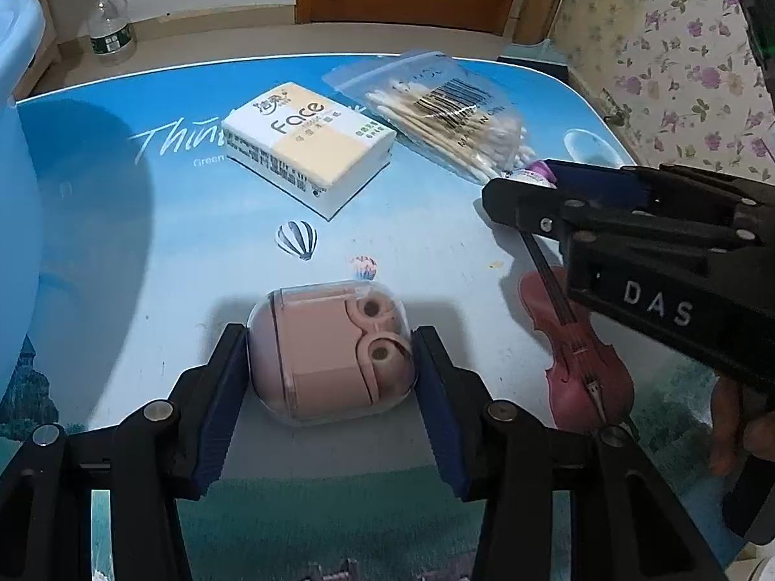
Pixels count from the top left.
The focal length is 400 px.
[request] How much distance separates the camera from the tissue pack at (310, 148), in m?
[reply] 0.157
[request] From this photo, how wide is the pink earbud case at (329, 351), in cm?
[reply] 4.4
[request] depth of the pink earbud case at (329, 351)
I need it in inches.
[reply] 3.9
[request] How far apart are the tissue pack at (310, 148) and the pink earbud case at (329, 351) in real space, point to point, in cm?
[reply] 8.6
